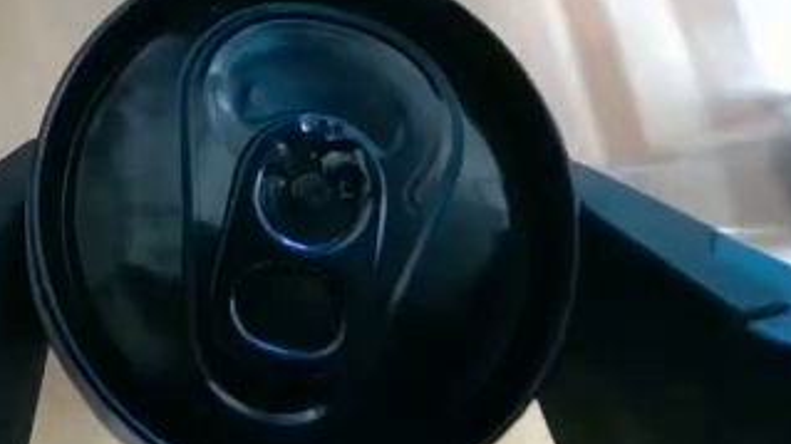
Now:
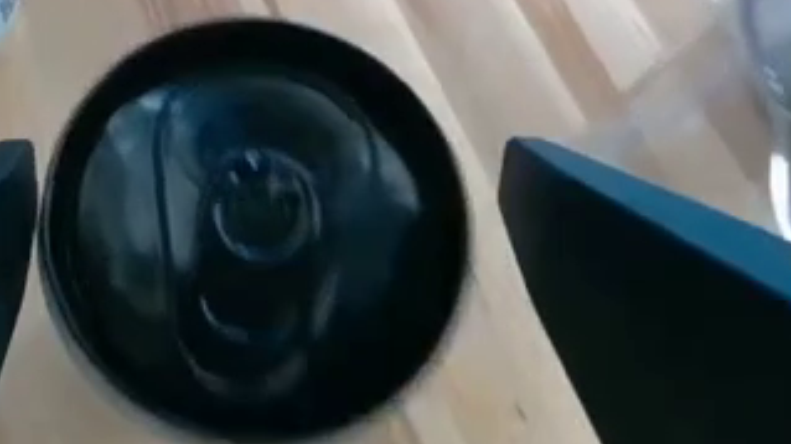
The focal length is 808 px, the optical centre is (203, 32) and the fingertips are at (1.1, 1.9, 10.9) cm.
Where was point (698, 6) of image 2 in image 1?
[740, 52]
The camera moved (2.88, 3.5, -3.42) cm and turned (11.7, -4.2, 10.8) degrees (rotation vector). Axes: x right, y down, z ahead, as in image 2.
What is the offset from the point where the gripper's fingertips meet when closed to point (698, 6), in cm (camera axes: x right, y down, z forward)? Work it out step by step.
Match in image 1: (740, 52)
Lens distortion: small
With the camera's turn undone = (740, 52) rotated by (-11.7, 4.2, -10.8) degrees = (848, 110)
Disparity in x = 848 - 698 = 150 px
Pixels from centre = 848 - 203 = 645 px
Depth = (focal length * move right - pixels from centre * move ahead) / disparity = (808 * 2.88 - 645 * (-3.42)) / 150 = (2327.04 - (-2205.9)) / 150 = 4532.94 / 150 = 30.2 cm
Right of the camera = (x - centre x) * depth / focal length = (698 - 203) * 30.2 / 808 = 18.5 cm
Down from the camera = (y - centre y) * depth / focal length = (6 - 32) * 30.2 / 808 = -1.0 cm
From the fingertips = (right, down, depth) - fingertips = (18.5, -1.0, 30.2) - (1.1, 1.9, 10.9) = (17.4, -2.9, 19.3) cm
Is that point where the fingertips would close? no
